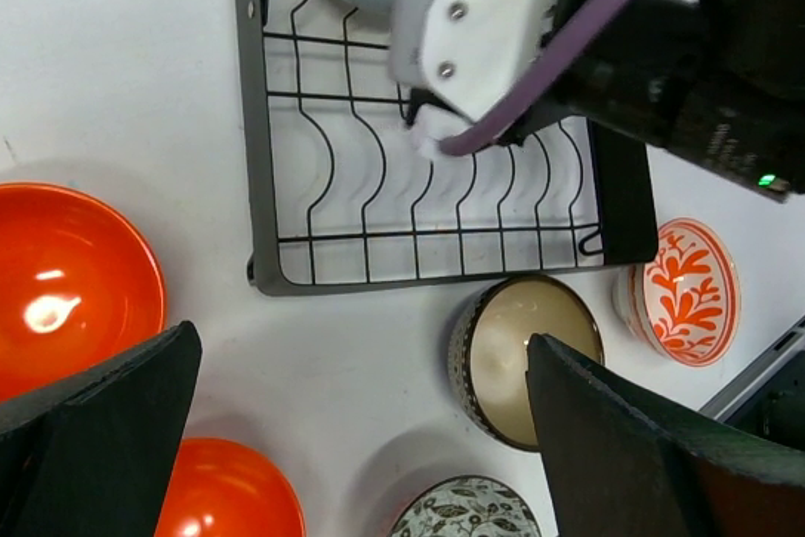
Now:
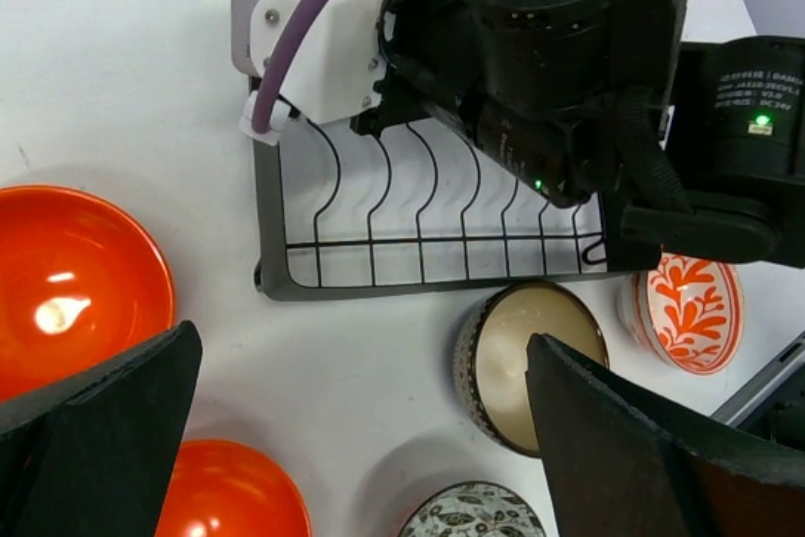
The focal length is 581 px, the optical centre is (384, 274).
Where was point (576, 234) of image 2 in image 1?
[573, 225]
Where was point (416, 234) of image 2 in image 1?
[411, 227]
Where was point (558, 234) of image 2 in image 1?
[554, 225]
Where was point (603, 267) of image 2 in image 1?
[599, 258]
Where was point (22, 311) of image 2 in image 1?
[11, 310]
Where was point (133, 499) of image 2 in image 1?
on the gripper
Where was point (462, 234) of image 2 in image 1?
[457, 226]
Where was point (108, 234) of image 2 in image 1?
[97, 231]
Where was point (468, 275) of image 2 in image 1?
[463, 270]
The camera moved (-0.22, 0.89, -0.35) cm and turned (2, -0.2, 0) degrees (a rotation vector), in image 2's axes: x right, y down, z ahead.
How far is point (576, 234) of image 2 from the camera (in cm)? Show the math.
Same point in image 1: (573, 225)
Lens distortion: small
Corrected for the turn = (573, 225) rotated by (-2, 0.2, 0) degrees = (575, 245)
Disparity in y = 245 - 234 = 11 px
Pixels from centre = 245 - 274 = -29 px
Depth = (focal length · move down - pixels from centre · move ahead) / disparity = (581 · 0.89 - (-29) · (-0.35)) / 11 = (517.09 - 10.15) / 11 = 506.94 / 11 = 46.1 cm
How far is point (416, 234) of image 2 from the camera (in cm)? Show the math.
Same point in image 1: (411, 227)
Lens distortion: small
Corrected for the turn = (411, 227) rotated by (-2, 0.2, 0) degrees = (413, 247)
Disparity in y = 247 - 234 = 13 px
Pixels from centre = 247 - 274 = -27 px
Depth = (focal length · move down - pixels from centre · move ahead) / disparity = (581 · 0.89 - (-27) · (-0.35)) / 13 = (517.09 - 9.45) / 13 = 507.64 / 13 = 39.0 cm
